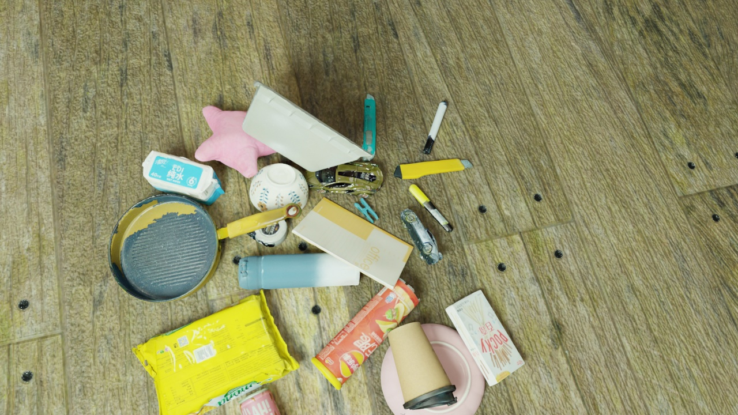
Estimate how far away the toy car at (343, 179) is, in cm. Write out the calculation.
Opposite edges: (304, 172), (383, 182)
True size parallel to the image plane ≈ 15.8 cm
Size in pixels = sqrt((383 - 304)^2 + (182 - 172)^2) = 80 px
Focal length ≈ 530 px
Distance = focal length * true size / size in pixels = 530 * 15.8 / 80 = 104.7 cm
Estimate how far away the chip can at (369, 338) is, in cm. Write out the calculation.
Opposite edges: (324, 376), (412, 287)
True size parallel to the image plane ≈ 22.4 cm
Size in pixels = sqrt((412 - 324)^2 + (376 - 287)^2) = 125 px
Distance = focal length * true size / size in pixels = 530 * 22.4 / 125 = 95.0 cm
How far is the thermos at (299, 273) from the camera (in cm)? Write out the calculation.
Opposite edges: (237, 274), (358, 270)
True size parallel to the image plane ≈ 22.2 cm
Size in pixels = sqrt((358 - 237)^2 + (274 - 270)^2) = 121 px
Distance = focal length * true size / size in pixels = 530 * 22.2 / 121 = 97.2 cm
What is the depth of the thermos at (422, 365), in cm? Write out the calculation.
Opposite edges: (412, 322), (431, 407)
True size parallel to the image plane ≈ 14.7 cm
Size in pixels = sqrt((431 - 412)^2 + (407 - 322)^2) = 87 px
Distance = focal length * true size / size in pixels = 530 * 14.7 / 87 = 89.6 cm
